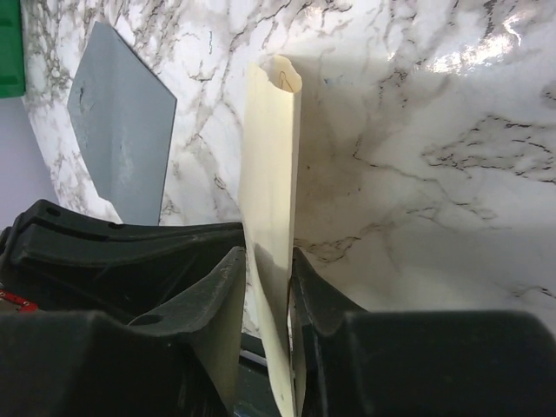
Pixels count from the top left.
How far away does the spot at (496,164) sit from the point where this was shot? Tell me briefly.
Answer:
The z-distance from the camera to the spot at (496,164) is 11.4cm.
From the camera, how far is the spot at (35,80)? Tell me briefly.
Answer:
The z-distance from the camera to the spot at (35,80) is 55.2cm.
Quick one: depth of the spot at (302,207)? Tell me briefly.
Answer:
Relative to the camera, the spot at (302,207) sits at a depth of 18.7cm.
The spot at (302,207) to the spot at (35,80), how far? Tell me briefly.
Answer:
As the crow flies, the spot at (302,207) to the spot at (35,80) is 59.1cm.
